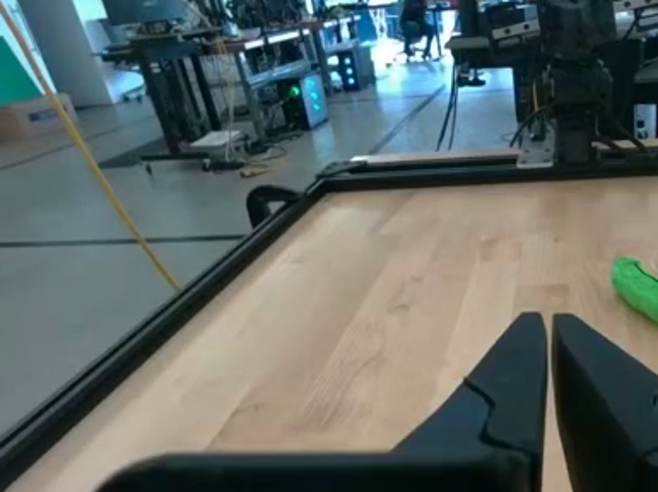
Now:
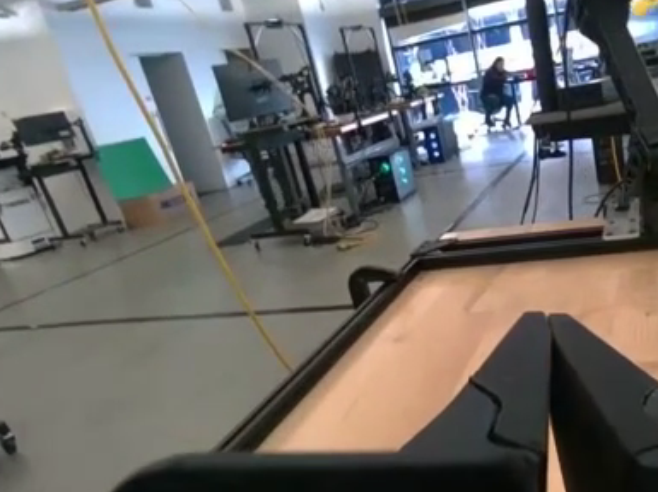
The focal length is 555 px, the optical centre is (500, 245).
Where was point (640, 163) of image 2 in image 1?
[557, 93]
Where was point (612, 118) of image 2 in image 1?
[533, 49]
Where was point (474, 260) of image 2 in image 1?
[384, 184]
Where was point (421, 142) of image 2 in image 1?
[335, 67]
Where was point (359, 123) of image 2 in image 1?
[266, 40]
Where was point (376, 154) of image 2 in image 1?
[285, 76]
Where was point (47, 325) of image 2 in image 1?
out of view
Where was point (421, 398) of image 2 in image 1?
[321, 317]
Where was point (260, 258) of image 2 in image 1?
[152, 183]
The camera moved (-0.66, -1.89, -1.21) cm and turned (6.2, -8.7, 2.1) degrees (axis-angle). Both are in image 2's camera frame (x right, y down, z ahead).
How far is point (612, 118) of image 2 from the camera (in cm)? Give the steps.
In image 1: (533, 49)
Lens distortion: small
Corrected for the turn = (533, 49) rotated by (-6.2, 8.7, -2.1) degrees = (611, 109)
Disparity in y = 109 - 118 = -9 px, too small to triangulate
Estimated depth ≈ 119.0 cm
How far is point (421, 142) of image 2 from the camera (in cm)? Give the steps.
In image 1: (335, 67)
Lens distortion: small
Corrected for the turn = (335, 67) rotated by (-6.2, 8.7, -2.1) degrees = (422, 140)
Disparity in y = 140 - 142 = -2 px, too small to triangulate
Estimated depth ≈ 540.2 cm
